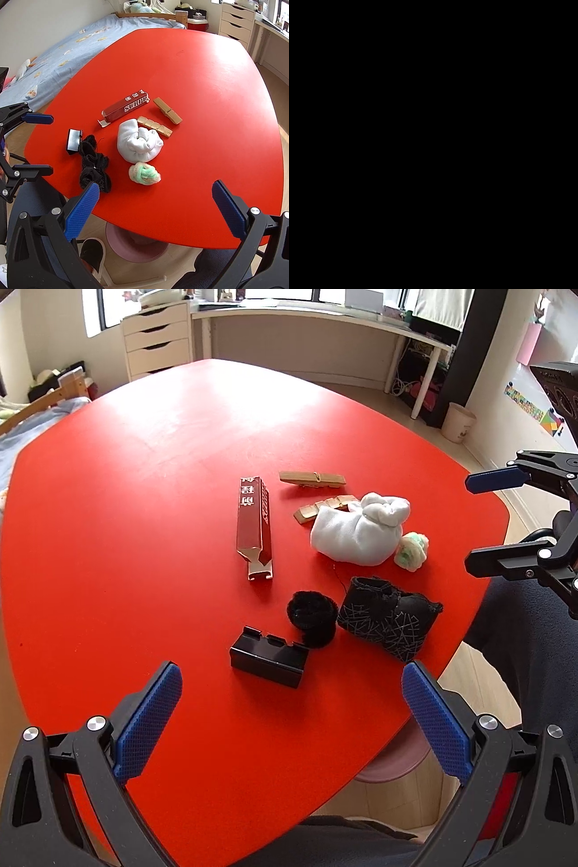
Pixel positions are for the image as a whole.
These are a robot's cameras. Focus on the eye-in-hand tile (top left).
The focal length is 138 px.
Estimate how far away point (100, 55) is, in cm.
37.0
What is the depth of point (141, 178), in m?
0.153
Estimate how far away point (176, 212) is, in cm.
14.5
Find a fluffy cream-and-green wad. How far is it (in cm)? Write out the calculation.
Position in the image: (145, 173)
Edges: (128, 169), (161, 178)
Apparent size = sqrt((161 - 128)^2 + (178 - 169)^2) = 34 px
Real size: about 3.9 cm
Distance = focal length * real size / apparent size = 138 * 3.9 / 34 = 15.8 cm
